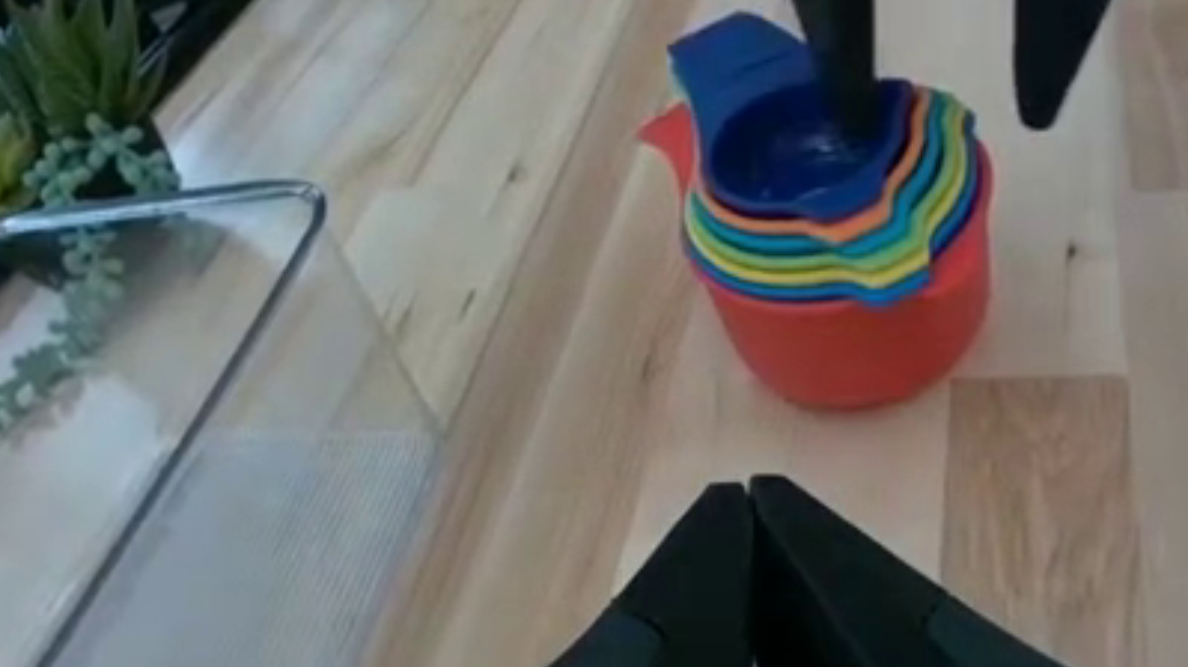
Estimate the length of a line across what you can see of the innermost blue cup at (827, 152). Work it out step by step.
Actual size: about 5.0 cm
Edges: (709, 157), (900, 150)
Apparent size = sqrt((900 - 709)^2 + (157 - 150)^2) = 191 px
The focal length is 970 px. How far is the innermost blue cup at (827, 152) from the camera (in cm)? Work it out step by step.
Depth = focal length * actual size / apparent size = 970 * 5.0 / 191 = 25.4 cm
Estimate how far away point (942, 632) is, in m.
0.068
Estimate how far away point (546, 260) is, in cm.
36.8
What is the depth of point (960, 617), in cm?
7.1
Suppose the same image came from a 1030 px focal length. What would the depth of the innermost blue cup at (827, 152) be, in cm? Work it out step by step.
Depth = focal length * actual size / apparent size = 1030 * 5.0 / 191 = 27.0 cm
